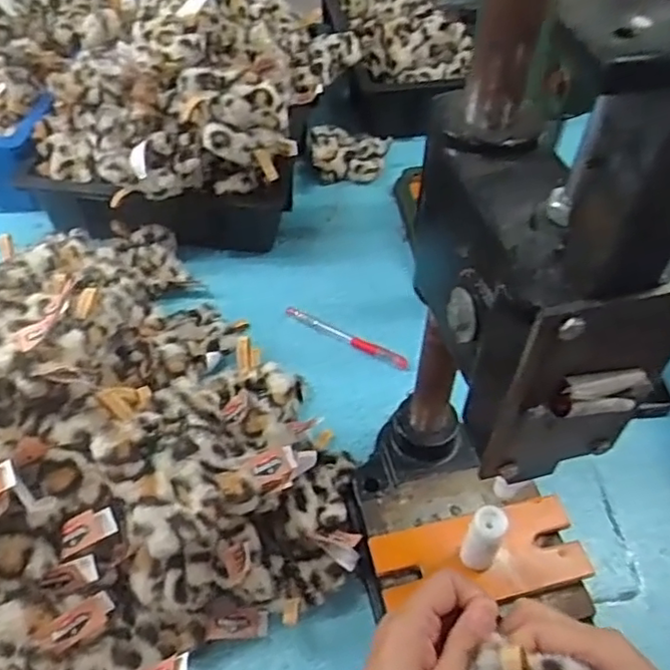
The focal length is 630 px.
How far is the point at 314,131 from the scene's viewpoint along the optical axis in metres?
0.905

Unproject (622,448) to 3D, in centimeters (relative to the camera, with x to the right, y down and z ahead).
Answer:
(27.4, 10.9, 59.3)

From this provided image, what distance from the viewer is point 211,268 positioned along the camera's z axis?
2.497ft

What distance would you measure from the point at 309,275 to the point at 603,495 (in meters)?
0.400

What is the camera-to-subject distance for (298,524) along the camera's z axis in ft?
1.606

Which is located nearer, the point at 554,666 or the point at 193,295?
the point at 554,666

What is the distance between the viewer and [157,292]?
71.2 cm

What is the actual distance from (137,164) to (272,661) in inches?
19.02

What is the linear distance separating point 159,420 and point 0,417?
125 millimetres

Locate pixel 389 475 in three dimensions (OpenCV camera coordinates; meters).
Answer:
(0.048, 0.123, 0.547)

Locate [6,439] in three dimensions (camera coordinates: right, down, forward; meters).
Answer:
(-0.236, 0.075, 0.456)

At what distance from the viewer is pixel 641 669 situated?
13.42 inches

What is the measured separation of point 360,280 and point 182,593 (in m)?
0.423

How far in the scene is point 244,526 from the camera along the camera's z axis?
492 mm

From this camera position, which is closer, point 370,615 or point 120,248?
point 370,615

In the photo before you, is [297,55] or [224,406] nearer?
[224,406]

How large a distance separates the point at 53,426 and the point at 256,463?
0.511 ft

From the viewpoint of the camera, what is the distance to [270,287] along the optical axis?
73.1 cm

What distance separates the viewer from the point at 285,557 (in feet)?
1.654

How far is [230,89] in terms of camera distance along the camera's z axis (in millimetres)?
702

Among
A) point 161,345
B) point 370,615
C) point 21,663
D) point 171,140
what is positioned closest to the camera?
point 21,663

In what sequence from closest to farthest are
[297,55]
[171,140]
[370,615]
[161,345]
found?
[370,615] → [161,345] → [171,140] → [297,55]

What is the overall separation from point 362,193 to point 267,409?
438 mm
